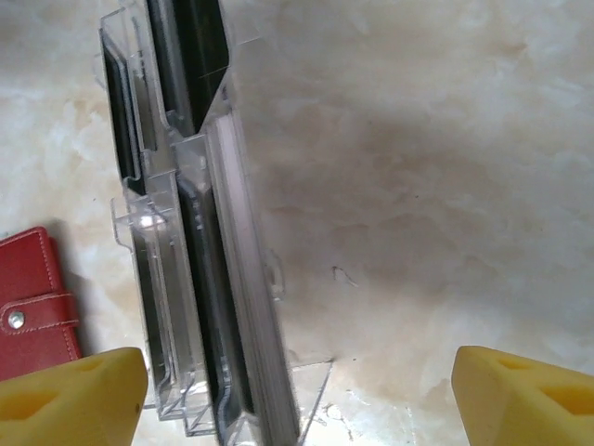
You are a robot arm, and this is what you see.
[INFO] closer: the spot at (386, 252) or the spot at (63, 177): The spot at (386, 252).
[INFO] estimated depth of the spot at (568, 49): 190 millimeters.
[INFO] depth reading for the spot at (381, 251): 198 millimeters.
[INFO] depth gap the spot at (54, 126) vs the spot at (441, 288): 59 millimeters.
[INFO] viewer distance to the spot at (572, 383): 70 millimeters.
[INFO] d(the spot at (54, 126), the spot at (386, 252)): 237 millimeters.
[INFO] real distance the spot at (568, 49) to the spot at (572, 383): 193 millimeters.
